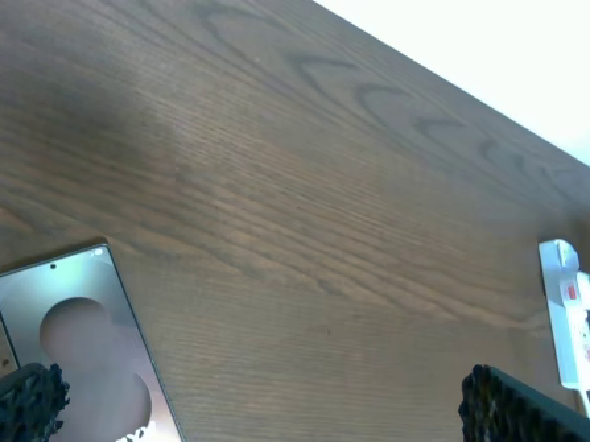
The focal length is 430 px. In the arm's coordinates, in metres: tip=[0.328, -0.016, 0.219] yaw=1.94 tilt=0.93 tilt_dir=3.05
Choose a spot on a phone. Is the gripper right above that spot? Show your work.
Phone: pixel (67, 317)
Going straight down, the gripper lands at: (79, 388)
Gap right in the picture: about -0.015 m
Gap up in the picture: about 0.043 m
Picture right, in the arm's axes = (cos(yaw), sin(yaw)) = (cos(1.94), sin(1.94)) = (-0.361, 0.933)
Picture up, in the arm's axes = (-sin(yaw), cos(yaw)) = (-0.933, -0.361)
Move = gap right * picture right + gap up * picture up = -0.015 * (-0.361, 0.933) + 0.043 * (-0.933, -0.361) = (-0.035, -0.030) m
Target = tip + move = (0.328, -0.016) + (-0.035, -0.030) = (0.293, -0.046) m
Length of the move = sqrt((-0.035)^2 + (-0.030)^2) = 0.046 m
Lined up (within 0.02 m)? 0.046 >= 0.02, so no
